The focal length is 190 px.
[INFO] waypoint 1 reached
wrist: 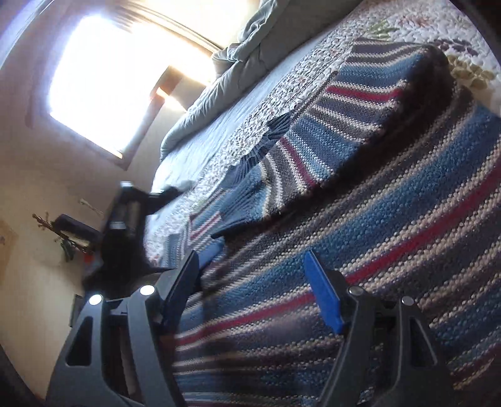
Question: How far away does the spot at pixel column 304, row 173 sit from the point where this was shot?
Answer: 204mm

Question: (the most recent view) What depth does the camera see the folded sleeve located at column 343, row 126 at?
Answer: 179mm

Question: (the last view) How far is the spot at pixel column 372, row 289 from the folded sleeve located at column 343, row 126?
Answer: 164mm

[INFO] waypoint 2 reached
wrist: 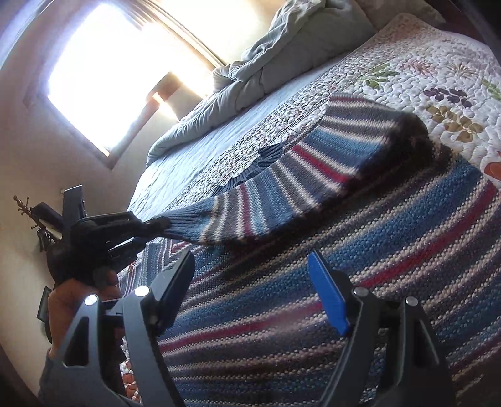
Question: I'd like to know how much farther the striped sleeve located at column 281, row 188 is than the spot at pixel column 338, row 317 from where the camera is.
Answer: 184mm

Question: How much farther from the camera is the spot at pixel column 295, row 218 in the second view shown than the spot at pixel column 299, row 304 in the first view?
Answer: 71mm

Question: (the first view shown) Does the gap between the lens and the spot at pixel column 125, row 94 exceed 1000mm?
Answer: yep

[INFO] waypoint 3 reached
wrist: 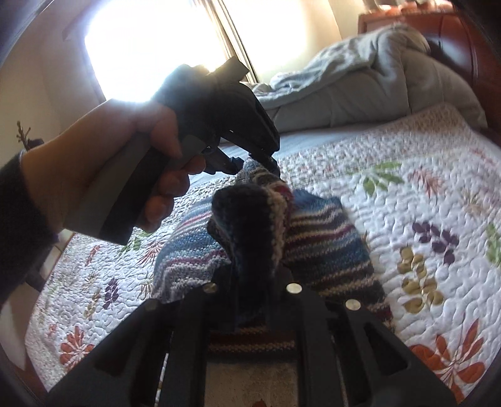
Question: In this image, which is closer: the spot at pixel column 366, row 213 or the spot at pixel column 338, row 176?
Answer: the spot at pixel column 366, row 213

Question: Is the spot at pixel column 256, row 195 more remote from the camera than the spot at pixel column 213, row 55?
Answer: nope

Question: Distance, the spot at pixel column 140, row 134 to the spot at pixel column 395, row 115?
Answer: 620mm

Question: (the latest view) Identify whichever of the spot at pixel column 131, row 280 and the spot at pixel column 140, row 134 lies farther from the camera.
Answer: the spot at pixel column 131, row 280

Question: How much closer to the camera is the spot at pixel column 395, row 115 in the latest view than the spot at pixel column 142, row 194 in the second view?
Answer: 626mm

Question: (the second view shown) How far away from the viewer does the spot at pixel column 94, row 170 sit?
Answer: 1756mm

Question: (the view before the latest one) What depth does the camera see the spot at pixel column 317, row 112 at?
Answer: 342mm

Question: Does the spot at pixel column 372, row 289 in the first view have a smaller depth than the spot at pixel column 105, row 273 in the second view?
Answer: yep

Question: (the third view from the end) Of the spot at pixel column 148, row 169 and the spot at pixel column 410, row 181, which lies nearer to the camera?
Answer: the spot at pixel column 410, row 181

